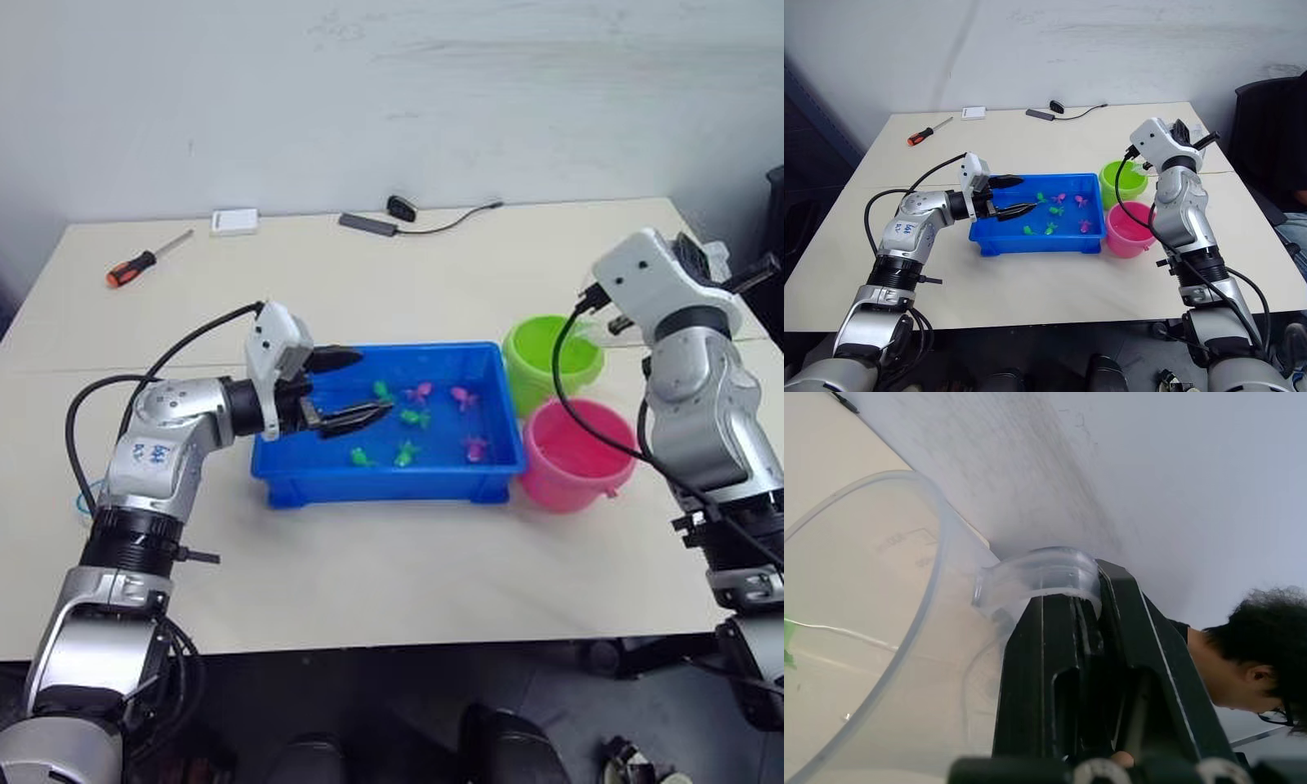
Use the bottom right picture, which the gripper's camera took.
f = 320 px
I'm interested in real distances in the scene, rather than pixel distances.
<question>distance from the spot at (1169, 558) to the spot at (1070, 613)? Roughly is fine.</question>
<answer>That's roughly 87 centimeters.</answer>
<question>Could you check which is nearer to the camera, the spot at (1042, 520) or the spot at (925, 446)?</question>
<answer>The spot at (925, 446) is in front.</answer>
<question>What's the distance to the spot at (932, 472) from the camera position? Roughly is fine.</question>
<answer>Maybe 58 centimeters.</answer>
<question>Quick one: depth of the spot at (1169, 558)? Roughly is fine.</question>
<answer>It's about 87 centimeters away.</answer>
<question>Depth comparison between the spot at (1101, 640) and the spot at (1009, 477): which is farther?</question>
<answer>The spot at (1009, 477) is farther.</answer>
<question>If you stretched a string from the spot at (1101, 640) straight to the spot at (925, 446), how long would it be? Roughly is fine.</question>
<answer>Close to 58 centimeters.</answer>
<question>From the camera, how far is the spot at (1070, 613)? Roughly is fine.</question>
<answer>7 centimeters.</answer>
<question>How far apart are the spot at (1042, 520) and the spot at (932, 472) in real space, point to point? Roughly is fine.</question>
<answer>About 24 centimeters.</answer>
